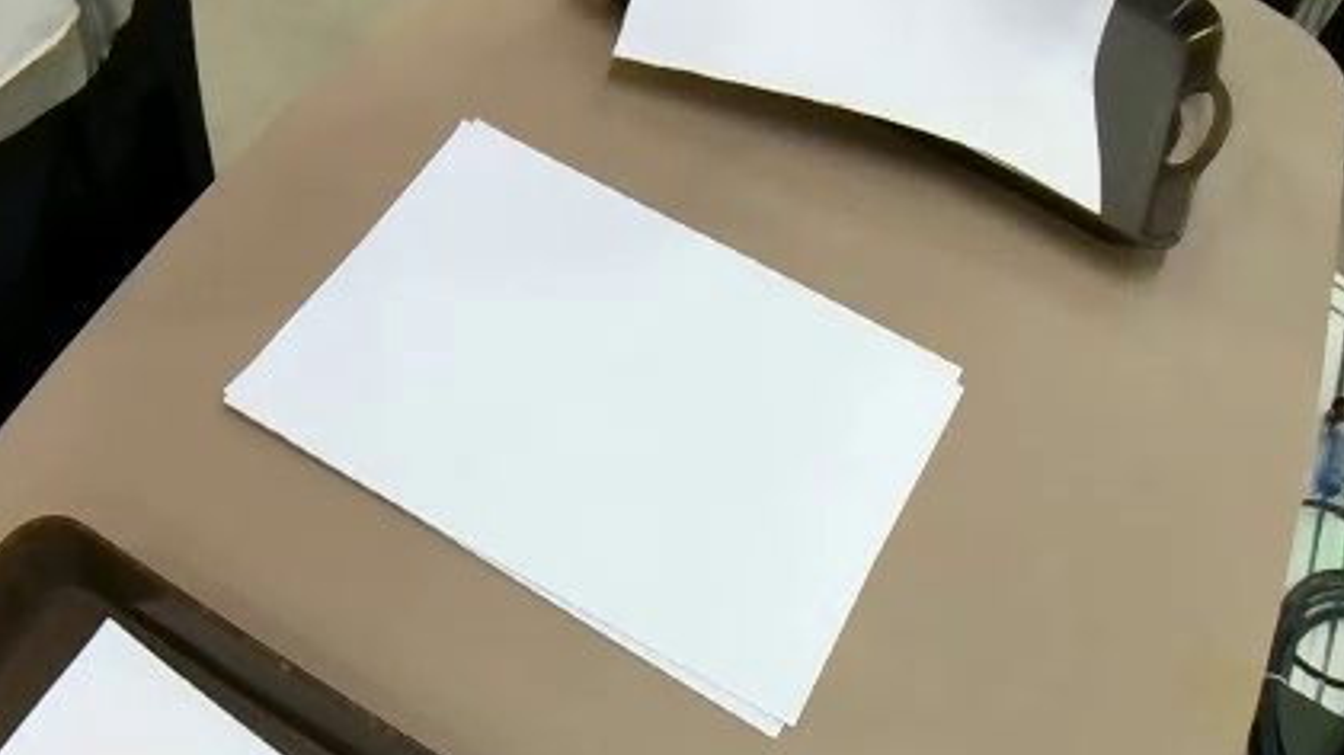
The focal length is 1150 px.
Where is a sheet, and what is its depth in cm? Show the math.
Location: (654, 427)
Opposite edges: (361, 249), (874, 556)
Size in pixels = sqrt((874 - 361)**2 + (556 - 249)**2) = 598 px
Physical size ~ 29.2 cm
Depth = focal length * physical size / size in pixels = 1150 * 29.2 / 598 = 56.2 cm
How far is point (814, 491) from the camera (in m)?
0.531
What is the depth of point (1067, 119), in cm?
64.4
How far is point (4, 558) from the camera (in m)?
0.448
